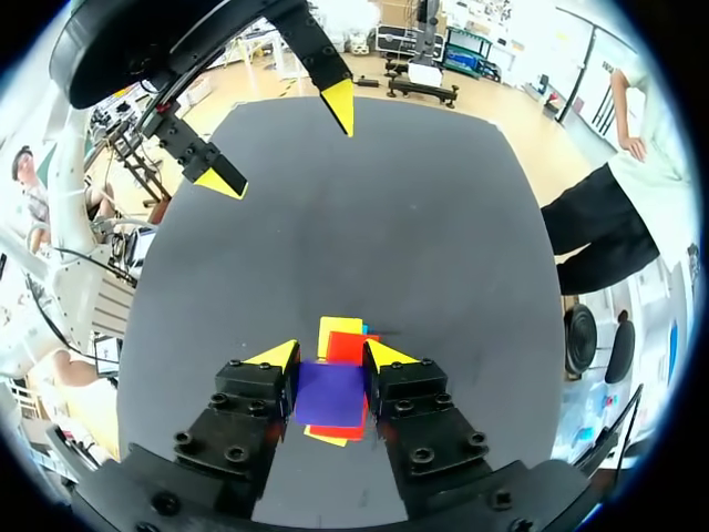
Q1. Can you tell if the purple cube near (330, 394) is more than 2 in away from the camera?
A1. yes

Q2. What depth would a depth sensor at the camera report for the spot at pixel (359, 172)? Report lengths in inches.
A2. 13.5 in

Q3. how far is it the red cube near (351, 347) to the purple cube near (330, 394)
Report lengths in inches.
A3. 1.6 in

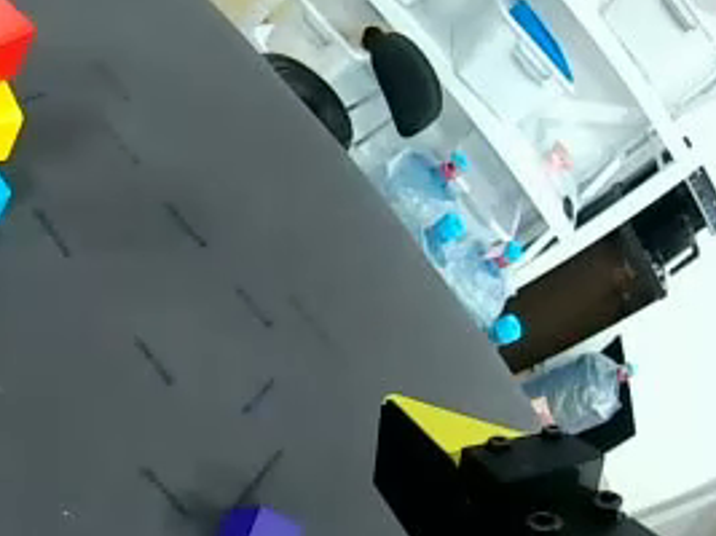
Q4. Can you tell if the spot at pixel (355, 22) is more than 100 in away from the camera?
A4. no

Q5. What depth would a depth sensor at the camera report for the spot at pixel (25, 403)? Report lengths in inches.
A5. 8.9 in

Q6. how far is it the spot at pixel (30, 175) to the spot at pixel (25, 403)
Report lengths in inches.
A6. 5.2 in

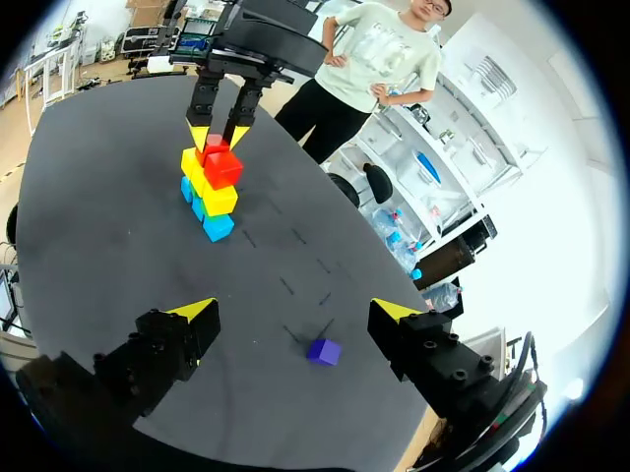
Q7. Can you tell if the spot at pixel (368, 156) is more than 33 in away from the camera?
A7. yes

Q8. What depth would a depth sensor at the camera report for the purple cube near (324, 350)? Report lengths in inches.
A8. 9.3 in

Q9. how far is it the spot at pixel (368, 156) to the purple cube near (324, 350)
Report lengths in inches.
A9. 59.9 in

